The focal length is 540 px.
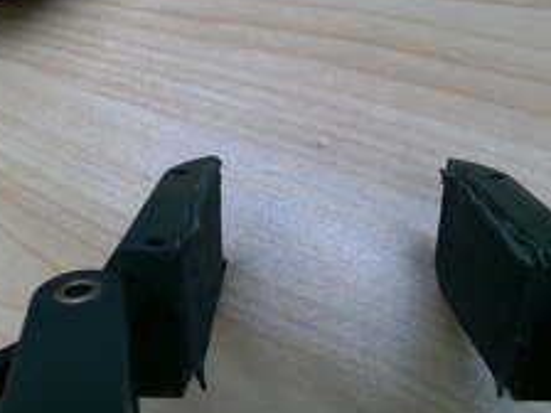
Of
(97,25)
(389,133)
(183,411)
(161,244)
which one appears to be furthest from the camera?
(97,25)

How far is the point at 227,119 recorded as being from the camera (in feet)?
0.419

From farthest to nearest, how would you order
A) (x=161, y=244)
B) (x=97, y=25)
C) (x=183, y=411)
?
(x=97, y=25) → (x=183, y=411) → (x=161, y=244)

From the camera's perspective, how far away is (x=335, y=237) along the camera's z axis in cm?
11.2

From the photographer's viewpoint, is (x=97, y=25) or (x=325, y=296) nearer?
(x=325, y=296)

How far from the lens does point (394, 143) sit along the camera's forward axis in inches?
4.80

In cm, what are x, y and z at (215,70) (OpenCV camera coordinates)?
(-1.5, -3.5, 13.5)

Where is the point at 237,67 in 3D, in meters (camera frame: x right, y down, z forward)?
(-0.010, -0.036, 0.136)

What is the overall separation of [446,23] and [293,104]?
0.048 meters

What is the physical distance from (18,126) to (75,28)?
1.34 inches

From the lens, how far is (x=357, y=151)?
0.122 m

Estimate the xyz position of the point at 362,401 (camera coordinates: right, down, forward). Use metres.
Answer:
(0.016, 0.035, 0.096)

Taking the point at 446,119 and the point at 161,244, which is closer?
the point at 161,244

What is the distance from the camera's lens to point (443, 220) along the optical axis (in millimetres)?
95

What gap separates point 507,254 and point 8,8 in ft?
0.483

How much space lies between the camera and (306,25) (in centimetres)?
14.1

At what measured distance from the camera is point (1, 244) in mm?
115

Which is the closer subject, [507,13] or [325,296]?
[325,296]

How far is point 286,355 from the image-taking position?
3.97 inches

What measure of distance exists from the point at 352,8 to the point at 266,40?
26 millimetres

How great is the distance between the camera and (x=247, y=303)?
10.6cm

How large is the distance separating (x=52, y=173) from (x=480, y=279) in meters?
0.094
